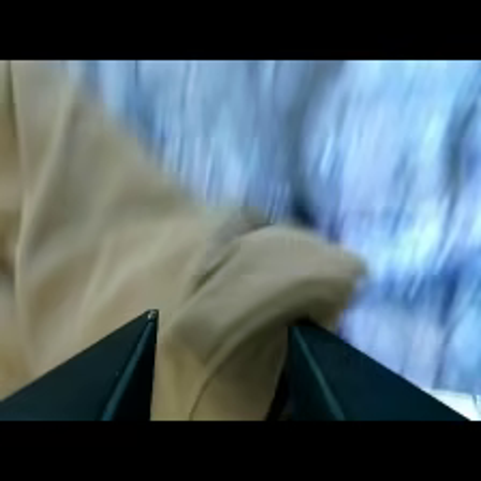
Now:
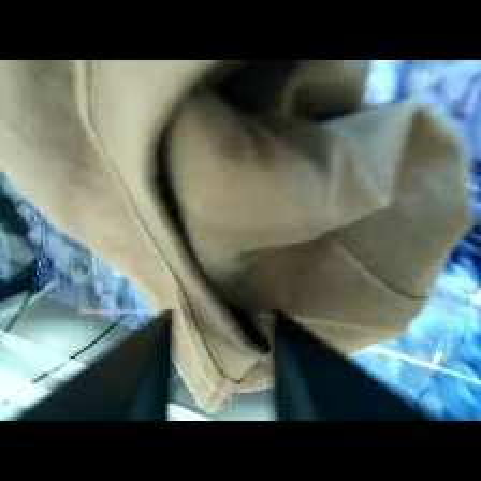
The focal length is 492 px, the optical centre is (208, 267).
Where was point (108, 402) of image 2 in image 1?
on the gripper
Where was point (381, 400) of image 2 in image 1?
on the gripper
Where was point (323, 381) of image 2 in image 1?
on the gripper
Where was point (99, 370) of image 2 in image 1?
on the gripper
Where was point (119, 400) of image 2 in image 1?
on the gripper
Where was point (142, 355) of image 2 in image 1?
on the gripper
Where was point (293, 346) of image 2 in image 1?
on the gripper
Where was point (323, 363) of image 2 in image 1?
on the gripper
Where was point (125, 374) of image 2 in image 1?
on the gripper
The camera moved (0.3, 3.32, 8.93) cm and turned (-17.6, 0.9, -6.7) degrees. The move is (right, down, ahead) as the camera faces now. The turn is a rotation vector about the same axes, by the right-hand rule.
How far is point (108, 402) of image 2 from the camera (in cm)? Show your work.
Match in image 1: it moves with the camera, so can't triangulate
Depth by eye ~ 10.2 cm
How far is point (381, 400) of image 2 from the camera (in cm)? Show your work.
Match in image 1: it moves with the camera, so can't triangulate
Depth by eye ~ 10.6 cm
